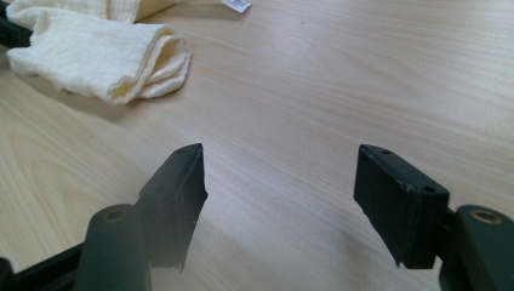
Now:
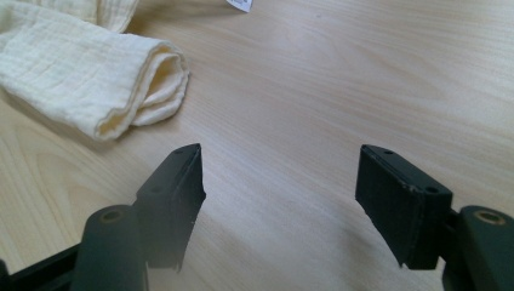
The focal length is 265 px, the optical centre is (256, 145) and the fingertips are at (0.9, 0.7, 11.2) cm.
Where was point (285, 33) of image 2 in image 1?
[270, 40]
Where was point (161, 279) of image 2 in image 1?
[159, 282]
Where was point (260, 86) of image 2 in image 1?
[246, 90]
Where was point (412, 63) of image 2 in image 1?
[389, 65]
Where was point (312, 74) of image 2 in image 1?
[295, 78]
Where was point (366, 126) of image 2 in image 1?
[347, 125]
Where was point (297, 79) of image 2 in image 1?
[282, 83]
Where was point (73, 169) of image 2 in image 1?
[67, 174]
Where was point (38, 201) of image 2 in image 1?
[33, 206]
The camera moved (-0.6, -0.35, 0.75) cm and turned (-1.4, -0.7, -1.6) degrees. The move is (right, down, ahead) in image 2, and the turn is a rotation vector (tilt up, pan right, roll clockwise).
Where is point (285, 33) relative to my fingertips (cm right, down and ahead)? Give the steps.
In image 1: (270, 40)
Lens distortion: small
Without the rotation = (270, 40) rotated by (1.4, 0.7, 1.6) degrees = (276, 33)
Parallax in x = 276 - 285 = -9 px, too small to triangulate
Depth by eye: about 20.5 cm
Right of the camera = (x - centre x) * depth / focal length = (285 - 256) * 20.5 / 265 = 2.2 cm
Down from the camera = (y - centre y) * depth / focal length = (33 - 145) * 20.5 / 265 = -8.7 cm
Offset = (right, down, depth) - fingertips = (2.2, -8.7, 20.5) - (0.9, 0.7, 11.2) = (1.3, -9.4, 9.3) cm
If I closed now, would that point be between the fingertips? no
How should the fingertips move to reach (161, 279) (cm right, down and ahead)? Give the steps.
In image 1: (159, 282)
Lens distortion: small
Without the rotation = (159, 282) rotated by (1.4, 0.7, 1.6) degrees = (160, 271)
Parallax in y = 271 - 279 = -8 px, too small to triangulate
Depth by eye: about 11.8 cm
Right of the camera: about -4.3 cm
Down from the camera: about 6.1 cm
Offset = (right, down, depth) - fingertips = (-4.3, 6.1, 11.8) - (0.9, 0.7, 11.2) = (-5.2, 5.4, 0.6) cm
If I closed now, would that point be between the fingertips? no
